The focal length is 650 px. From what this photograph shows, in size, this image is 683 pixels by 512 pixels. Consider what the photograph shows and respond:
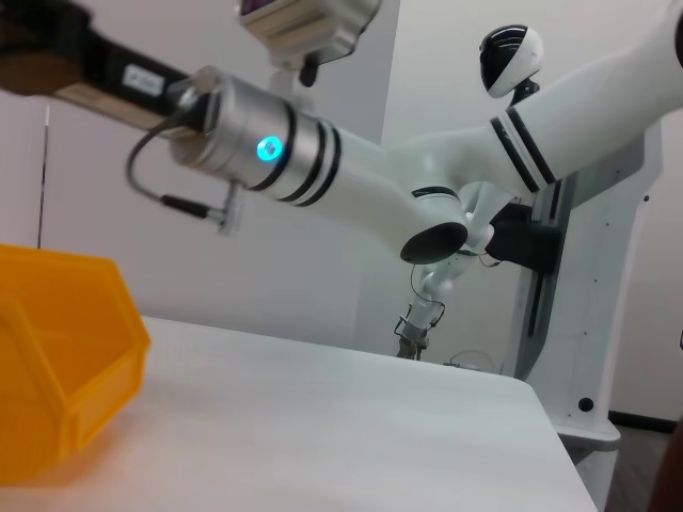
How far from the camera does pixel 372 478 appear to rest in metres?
0.464

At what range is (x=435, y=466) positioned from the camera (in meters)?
0.497

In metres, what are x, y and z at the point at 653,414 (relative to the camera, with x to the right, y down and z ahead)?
(1.380, 0.675, 2.842)

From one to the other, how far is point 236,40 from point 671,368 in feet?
8.734

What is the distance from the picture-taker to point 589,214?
6.266 ft

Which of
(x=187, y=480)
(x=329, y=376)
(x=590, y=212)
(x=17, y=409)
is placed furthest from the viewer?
(x=590, y=212)

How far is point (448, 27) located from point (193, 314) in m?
2.232

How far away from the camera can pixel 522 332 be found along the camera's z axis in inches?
80.46

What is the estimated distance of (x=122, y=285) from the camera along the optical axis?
1.618 ft

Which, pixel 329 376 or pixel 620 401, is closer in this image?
pixel 329 376

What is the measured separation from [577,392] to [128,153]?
5.440 ft

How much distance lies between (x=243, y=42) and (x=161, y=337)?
354 mm

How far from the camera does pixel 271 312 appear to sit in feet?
2.640

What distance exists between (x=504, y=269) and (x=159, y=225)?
7.019ft

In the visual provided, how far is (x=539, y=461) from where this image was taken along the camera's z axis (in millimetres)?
533

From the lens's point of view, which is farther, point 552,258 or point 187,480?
point 552,258

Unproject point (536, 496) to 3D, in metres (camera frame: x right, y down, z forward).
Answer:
(0.145, 0.172, 0.473)

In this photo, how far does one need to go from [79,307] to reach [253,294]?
327mm

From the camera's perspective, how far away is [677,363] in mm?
2796

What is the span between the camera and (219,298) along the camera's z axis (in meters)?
0.807

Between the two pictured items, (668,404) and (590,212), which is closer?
(590,212)

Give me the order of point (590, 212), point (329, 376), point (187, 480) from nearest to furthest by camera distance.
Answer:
1. point (187, 480)
2. point (329, 376)
3. point (590, 212)

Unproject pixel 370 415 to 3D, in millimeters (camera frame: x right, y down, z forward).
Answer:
(32, 140, 579)
